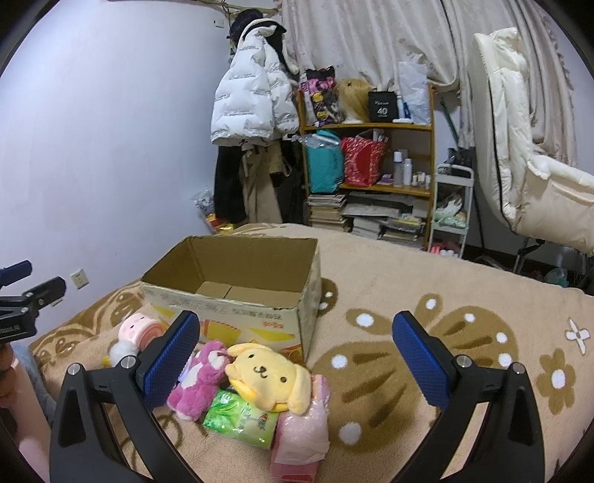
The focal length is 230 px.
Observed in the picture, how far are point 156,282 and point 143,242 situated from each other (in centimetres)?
103.1

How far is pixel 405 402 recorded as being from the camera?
0.662 ft

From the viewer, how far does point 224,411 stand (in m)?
0.19

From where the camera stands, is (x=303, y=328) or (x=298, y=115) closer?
(x=303, y=328)

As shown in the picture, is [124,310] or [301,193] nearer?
[124,310]

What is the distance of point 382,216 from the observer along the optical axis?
1.15 m

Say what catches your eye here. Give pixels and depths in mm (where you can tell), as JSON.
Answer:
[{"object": "blanket", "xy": [427, 282], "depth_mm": 391}, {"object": "cream quilt", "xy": [520, 149]}, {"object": "magenta bear", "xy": [202, 375], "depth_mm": 217}, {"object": "small white cart", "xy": [451, 208], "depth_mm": 919}, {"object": "pink packet", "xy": [303, 433], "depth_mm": 173}, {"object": "yellow dog plush", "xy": [269, 375], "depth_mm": 201}]

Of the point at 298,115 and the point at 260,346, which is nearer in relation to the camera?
the point at 260,346

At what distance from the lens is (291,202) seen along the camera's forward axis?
1371 mm

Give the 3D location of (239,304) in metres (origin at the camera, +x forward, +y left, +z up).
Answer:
(0.232, 0.060, -0.061)

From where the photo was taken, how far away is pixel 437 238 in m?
1.10

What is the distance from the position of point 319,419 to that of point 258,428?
6.3 cm

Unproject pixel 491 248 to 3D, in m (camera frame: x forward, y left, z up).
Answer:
(1.025, -1.190, -0.009)

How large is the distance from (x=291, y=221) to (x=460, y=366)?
1.35 meters

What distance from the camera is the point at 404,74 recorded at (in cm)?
75.6

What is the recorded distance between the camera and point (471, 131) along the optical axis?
784 mm

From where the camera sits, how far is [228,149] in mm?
1136

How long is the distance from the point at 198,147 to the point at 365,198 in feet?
3.45
